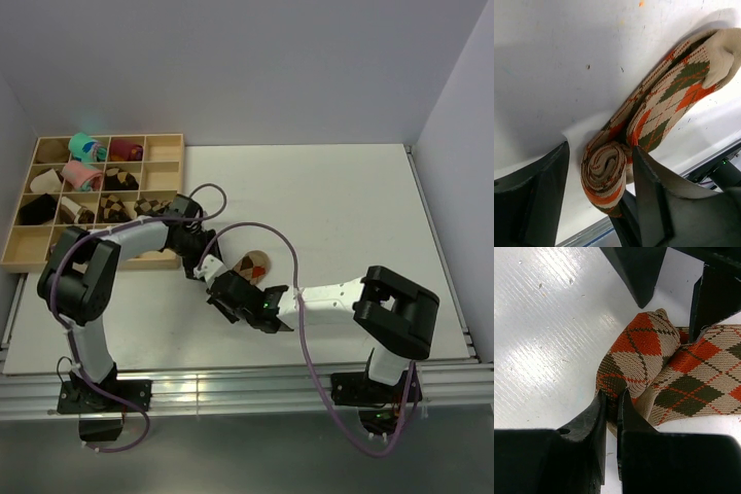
the tight roll near column 605, row 175 sideways distance from gripper = Right 0.3 centimetres.
measured depth of the tight roll near column 605, row 175 = 15.3 centimetres.
